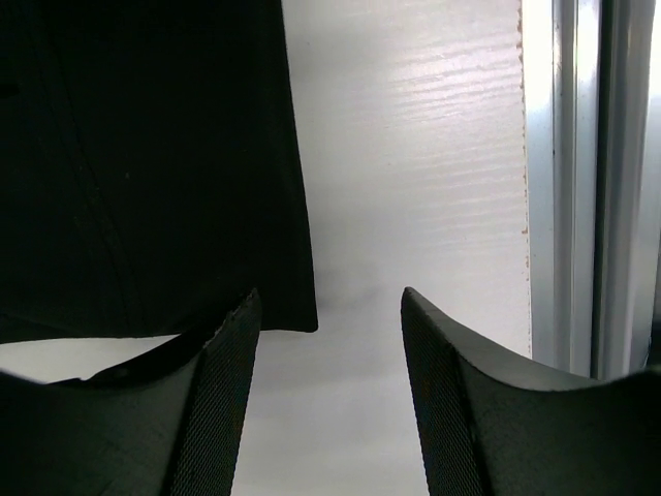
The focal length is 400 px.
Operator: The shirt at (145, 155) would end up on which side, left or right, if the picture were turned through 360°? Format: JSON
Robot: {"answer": "left"}
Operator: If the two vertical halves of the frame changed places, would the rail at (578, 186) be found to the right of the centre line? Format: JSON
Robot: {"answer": "no"}
